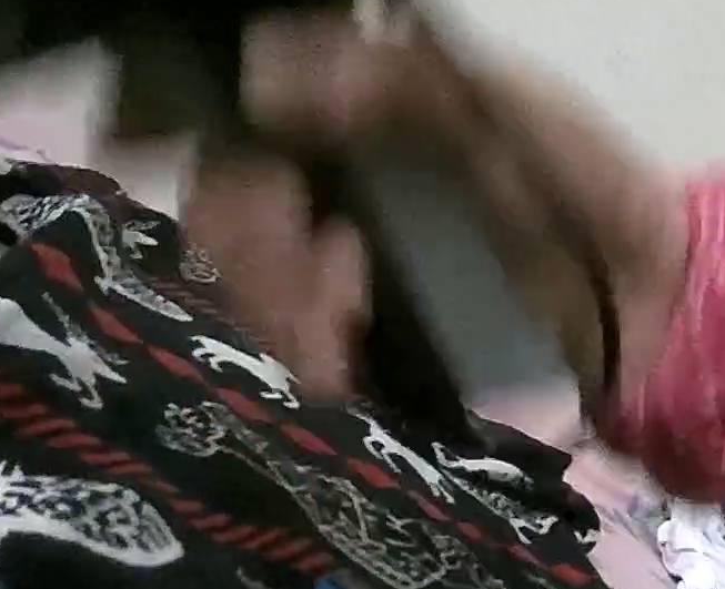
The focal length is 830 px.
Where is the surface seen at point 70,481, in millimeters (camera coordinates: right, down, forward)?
(-77, 50, 207)

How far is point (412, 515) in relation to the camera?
0.372 meters

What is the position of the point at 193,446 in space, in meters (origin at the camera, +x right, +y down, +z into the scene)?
(-0.059, 0.054, 0.286)

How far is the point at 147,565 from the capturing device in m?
0.196

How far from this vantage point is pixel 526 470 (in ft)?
1.652

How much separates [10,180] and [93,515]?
257 mm

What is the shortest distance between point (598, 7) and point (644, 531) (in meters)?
0.479

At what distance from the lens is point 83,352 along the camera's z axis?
0.948ft

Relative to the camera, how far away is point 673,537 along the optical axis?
684 millimetres

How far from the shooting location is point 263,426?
35.0 centimetres

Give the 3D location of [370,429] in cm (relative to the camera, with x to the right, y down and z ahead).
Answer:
(0.5, 7.1, 43.4)

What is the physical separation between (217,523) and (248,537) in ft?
0.036

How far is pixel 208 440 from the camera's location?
11.59 inches

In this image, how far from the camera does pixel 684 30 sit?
696 millimetres

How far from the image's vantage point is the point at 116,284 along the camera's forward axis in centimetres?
37.9
